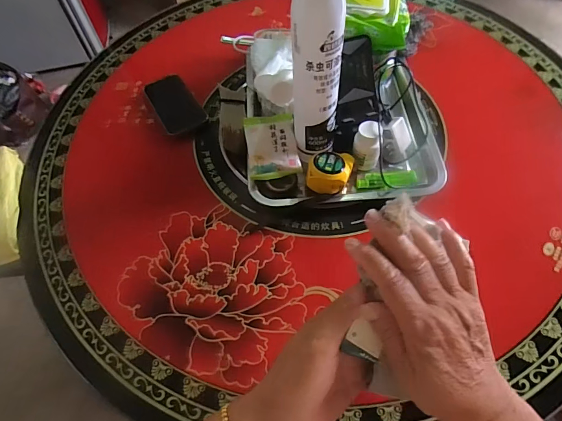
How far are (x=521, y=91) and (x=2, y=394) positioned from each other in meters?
1.42

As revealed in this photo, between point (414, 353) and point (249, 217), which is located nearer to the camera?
point (414, 353)

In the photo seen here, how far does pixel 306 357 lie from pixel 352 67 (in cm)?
41.2

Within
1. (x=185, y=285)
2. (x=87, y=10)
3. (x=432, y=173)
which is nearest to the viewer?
(x=185, y=285)

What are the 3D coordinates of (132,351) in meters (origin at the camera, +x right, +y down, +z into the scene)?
(-0.178, 0.170, 0.441)

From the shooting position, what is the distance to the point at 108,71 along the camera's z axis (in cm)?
71.9

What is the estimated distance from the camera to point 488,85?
651 millimetres

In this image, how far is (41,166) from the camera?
59.3 cm

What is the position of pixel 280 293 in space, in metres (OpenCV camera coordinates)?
(-0.001, 0.108, 0.469)

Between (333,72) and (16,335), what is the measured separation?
1199 millimetres

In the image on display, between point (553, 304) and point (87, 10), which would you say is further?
point (87, 10)

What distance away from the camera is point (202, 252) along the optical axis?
0.50 meters

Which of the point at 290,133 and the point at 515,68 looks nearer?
the point at 290,133

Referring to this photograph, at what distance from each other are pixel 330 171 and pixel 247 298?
0.20 meters

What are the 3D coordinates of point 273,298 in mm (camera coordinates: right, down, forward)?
(-9, 113, 466)

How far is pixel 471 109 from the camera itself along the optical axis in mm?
637

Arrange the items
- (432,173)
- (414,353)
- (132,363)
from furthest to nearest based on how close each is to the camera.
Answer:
1. (432,173)
2. (132,363)
3. (414,353)

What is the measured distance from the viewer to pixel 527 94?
0.62 m

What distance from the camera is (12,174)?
55.7 cm

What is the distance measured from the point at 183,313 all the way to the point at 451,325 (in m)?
0.32

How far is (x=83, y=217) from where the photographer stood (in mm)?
537

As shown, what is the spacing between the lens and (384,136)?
53.4 cm

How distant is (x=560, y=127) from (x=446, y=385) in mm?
531
